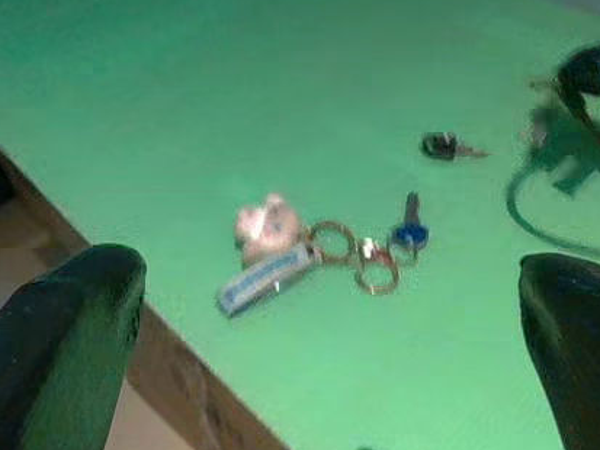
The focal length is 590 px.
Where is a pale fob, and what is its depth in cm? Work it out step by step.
Location: (268, 228)
Edges: (236, 238), (297, 215)
Span in the image = √((297 − 236)² + (238 − 215)²) = 65 px
Actual span ≈ 3.6 cm
Depth = focal length × actual span ÷ span in the image = 590 × 3.6 ÷ 65 = 32.7 cm
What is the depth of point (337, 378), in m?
0.280
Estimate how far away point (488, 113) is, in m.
0.420
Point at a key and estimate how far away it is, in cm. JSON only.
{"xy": [410, 235], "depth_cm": 33.5}
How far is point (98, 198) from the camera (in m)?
0.362
